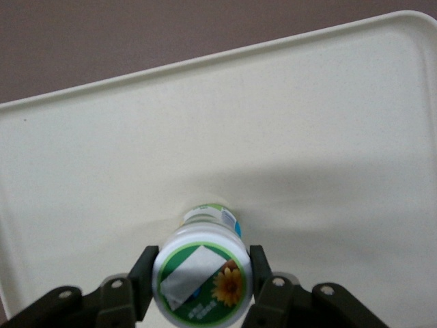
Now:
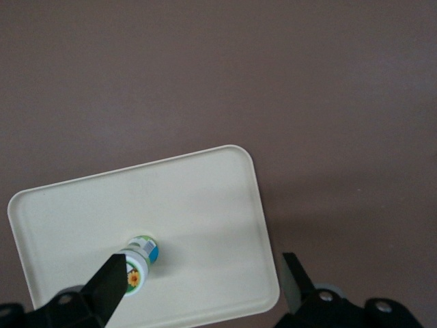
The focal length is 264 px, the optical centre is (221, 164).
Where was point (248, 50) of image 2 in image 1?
out of view
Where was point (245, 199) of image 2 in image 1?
[418, 131]
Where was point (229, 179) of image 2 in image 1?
[389, 91]
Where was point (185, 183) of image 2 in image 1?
[298, 99]
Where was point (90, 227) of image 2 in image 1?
[111, 184]
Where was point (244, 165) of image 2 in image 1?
[421, 62]
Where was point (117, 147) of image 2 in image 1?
[164, 27]
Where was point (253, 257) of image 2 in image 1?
[425, 248]
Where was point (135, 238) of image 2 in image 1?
[196, 208]
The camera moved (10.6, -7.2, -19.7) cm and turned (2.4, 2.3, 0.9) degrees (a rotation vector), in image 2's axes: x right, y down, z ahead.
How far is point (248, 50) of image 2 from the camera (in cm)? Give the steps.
In image 1: out of view, so can't triangulate
Depth ≈ 39.1 cm
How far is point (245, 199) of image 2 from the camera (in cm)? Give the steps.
In image 1: (418, 131)
Lens distortion: small
With the camera's turn undone = (418, 131) rotated by (-2.4, -2.3, -0.9) degrees = (401, 140)
Parallax in x = 401 − 245 = 156 px
Pixels from centre = 401 − 221 = 180 px
Depth = (focal length × move right − pixels from centre × move ahead) / parallax = (264 × 10.6 − 180 × (-19.7)) / 156 = (2798.4 − (-3546)) / 156 = 6344.4 / 156 = 40.7 cm
